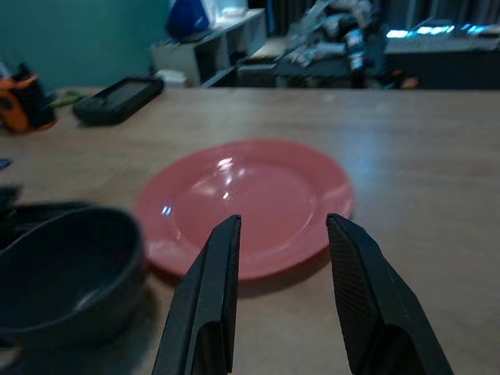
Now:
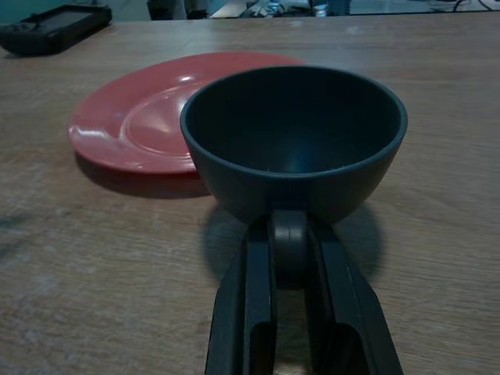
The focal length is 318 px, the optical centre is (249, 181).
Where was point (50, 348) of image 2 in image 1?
out of view
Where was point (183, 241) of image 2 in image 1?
hidden
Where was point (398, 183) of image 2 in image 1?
hidden
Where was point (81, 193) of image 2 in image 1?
hidden
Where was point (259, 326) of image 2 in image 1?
on the gripper
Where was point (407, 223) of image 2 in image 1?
hidden
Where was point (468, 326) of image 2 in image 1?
out of view
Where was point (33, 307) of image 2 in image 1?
out of view
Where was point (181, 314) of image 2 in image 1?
out of view
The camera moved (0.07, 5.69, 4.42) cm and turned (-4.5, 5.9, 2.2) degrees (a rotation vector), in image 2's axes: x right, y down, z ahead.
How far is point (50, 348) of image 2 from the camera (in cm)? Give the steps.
Match in image 1: out of view, so can't triangulate
Depth ≈ 13.1 cm
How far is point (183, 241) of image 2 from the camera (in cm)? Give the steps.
Match in image 1: hidden, so can't triangulate
Depth ≈ 16.9 cm
